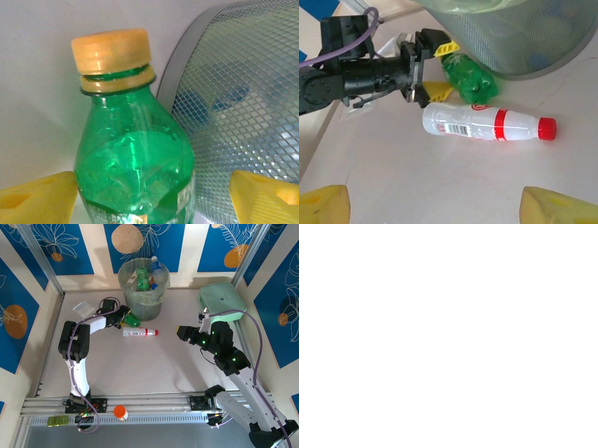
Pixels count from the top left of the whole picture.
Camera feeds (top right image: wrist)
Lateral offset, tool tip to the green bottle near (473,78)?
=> Right: 6.4 cm
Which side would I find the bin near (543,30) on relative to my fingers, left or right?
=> Right
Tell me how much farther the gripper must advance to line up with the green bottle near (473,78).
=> ~36.5 cm
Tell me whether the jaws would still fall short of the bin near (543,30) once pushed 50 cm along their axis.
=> No
